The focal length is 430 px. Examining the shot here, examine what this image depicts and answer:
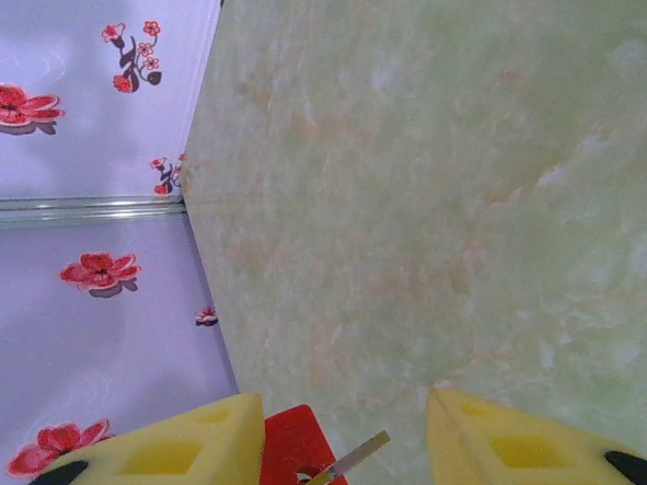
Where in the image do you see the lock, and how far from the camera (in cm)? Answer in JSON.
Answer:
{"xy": [295, 450], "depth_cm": 10.7}

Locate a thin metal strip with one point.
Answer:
(350, 462)

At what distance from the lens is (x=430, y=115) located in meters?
0.271

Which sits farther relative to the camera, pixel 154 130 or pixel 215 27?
pixel 154 130

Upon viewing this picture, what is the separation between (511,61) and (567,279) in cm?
11.7

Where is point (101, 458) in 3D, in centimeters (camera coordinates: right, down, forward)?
(-3.5, 3.4, 6.7)

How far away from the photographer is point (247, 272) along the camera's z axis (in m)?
0.549

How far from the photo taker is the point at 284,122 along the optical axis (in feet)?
1.421

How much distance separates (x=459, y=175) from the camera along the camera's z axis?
25.7cm

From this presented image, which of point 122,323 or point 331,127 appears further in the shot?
point 122,323

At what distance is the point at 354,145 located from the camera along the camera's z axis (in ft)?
1.116

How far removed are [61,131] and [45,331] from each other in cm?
29.5

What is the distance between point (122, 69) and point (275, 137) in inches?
10.82

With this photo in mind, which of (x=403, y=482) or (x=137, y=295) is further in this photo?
(x=137, y=295)

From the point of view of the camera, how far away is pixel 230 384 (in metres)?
0.710

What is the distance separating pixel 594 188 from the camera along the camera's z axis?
191 millimetres

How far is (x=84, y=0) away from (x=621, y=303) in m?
0.586

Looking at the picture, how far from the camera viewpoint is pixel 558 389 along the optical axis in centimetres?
21.5

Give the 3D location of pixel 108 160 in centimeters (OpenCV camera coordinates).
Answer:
(-34.7, -13.3, 69.8)
